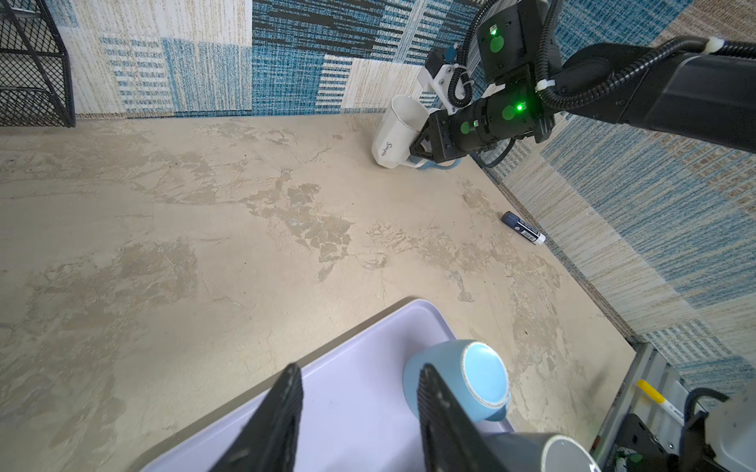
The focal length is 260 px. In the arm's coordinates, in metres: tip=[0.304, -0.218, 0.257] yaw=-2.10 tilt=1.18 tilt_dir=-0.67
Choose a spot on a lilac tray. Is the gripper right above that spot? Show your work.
Lilac tray: pixel (358, 426)
Where the gripper would land: (284, 435)
Gap right in the picture: about 0.080 m
Gap up in the picture: about 0.008 m
Picture right, in the arm's axes = (cos(yaw), sin(yaw)) = (cos(-2.10), sin(-2.10)) = (-0.505, -0.863)
Picture up, in the arm's axes = (-sin(yaw), cos(yaw)) = (0.863, -0.505)
Move = gap right * picture right + gap up * picture up = 0.080 * (-0.505, -0.863) + 0.008 * (0.863, -0.505) = (-0.033, -0.073) m
Target = tip + move = (0.304, -0.218) + (-0.033, -0.073) = (0.271, -0.291) m
Length of the move = sqrt((-0.033)^2 + (-0.073)^2) = 0.080 m
Lined up (within 0.02 m)? 0.080 >= 0.02, so no
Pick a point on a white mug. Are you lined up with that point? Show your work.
White mug: pixel (395, 123)
Where the gripper would land: (284, 435)
Gap right in the picture: about 0.106 m
Gap up in the picture: about 0.412 m
Picture right, in the arm's axes = (cos(yaw), sin(yaw)) = (cos(-2.10), sin(-2.10)) = (-0.505, -0.863)
Picture up, in the arm's axes = (-sin(yaw), cos(yaw)) = (0.863, -0.505)
Move = gap right * picture right + gap up * picture up = 0.106 * (-0.505, -0.863) + 0.412 * (0.863, -0.505) = (0.302, -0.300) m
Target = tip + move = (0.304, -0.218) + (0.302, -0.300) = (0.606, -0.518) m
Length of the move = sqrt(0.302^2 + (-0.300)^2) = 0.426 m
Lined up (within 0.02 m)? 0.426 >= 0.02, so no
